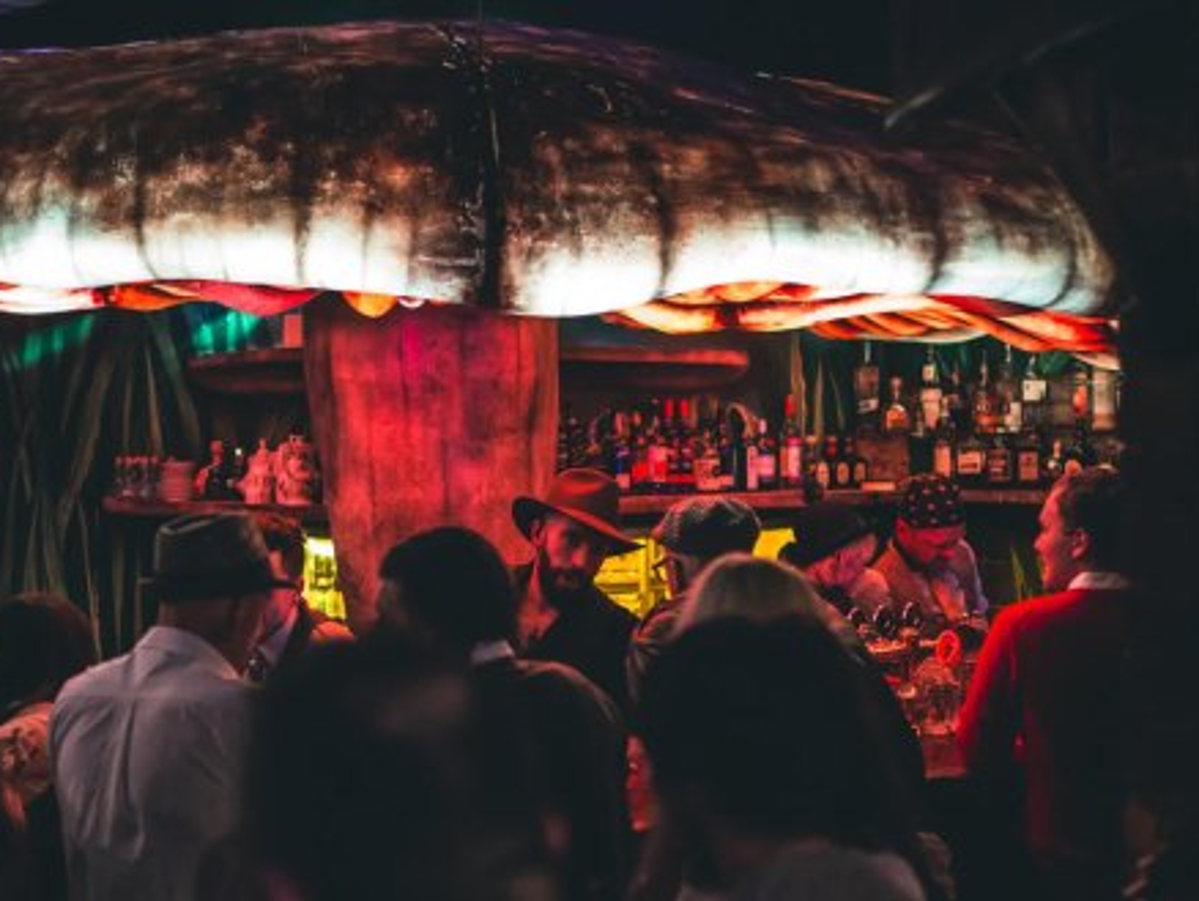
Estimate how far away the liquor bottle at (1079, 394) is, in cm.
996.1
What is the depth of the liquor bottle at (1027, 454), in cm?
996.9
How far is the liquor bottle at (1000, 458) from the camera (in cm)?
1005.5
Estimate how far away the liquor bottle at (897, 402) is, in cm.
1021.1
